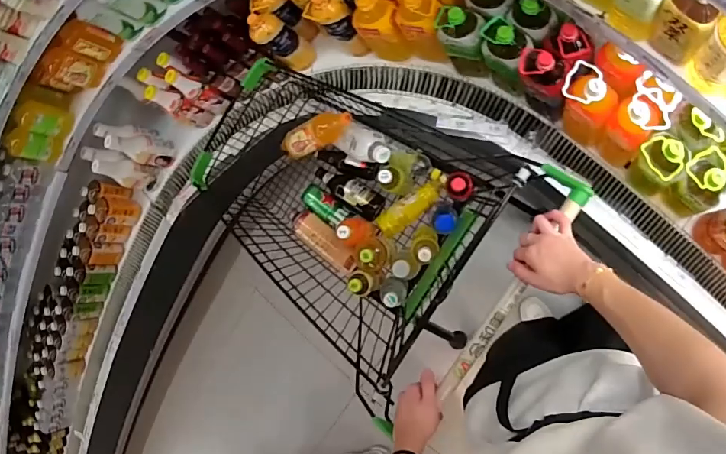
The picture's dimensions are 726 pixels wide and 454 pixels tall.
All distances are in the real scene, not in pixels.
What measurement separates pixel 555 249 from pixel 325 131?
0.75 m

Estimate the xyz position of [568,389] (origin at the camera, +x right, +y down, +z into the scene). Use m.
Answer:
(0.245, 0.198, 0.509)

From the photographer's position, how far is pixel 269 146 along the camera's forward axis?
5.040 feet

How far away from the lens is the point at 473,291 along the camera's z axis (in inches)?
61.67

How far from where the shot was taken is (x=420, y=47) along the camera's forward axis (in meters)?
1.21

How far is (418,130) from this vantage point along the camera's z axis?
3.471 ft

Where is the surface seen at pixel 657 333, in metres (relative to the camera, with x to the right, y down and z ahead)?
(0.300, 0.107, 0.406)

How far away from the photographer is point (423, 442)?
670 mm

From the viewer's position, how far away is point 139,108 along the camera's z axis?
5.430 feet

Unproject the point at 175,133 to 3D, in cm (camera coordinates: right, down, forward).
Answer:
(-70.0, -34.7, 160.3)

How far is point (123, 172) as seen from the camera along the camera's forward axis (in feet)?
4.73

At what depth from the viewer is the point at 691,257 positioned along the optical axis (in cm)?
95.7

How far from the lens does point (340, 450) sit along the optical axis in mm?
1765
